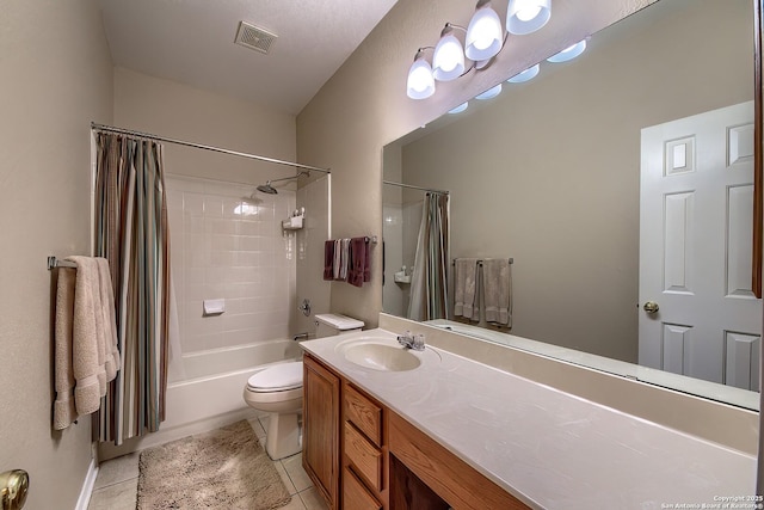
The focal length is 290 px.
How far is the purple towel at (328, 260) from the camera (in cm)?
224.4
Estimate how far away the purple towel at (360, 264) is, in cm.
193.0
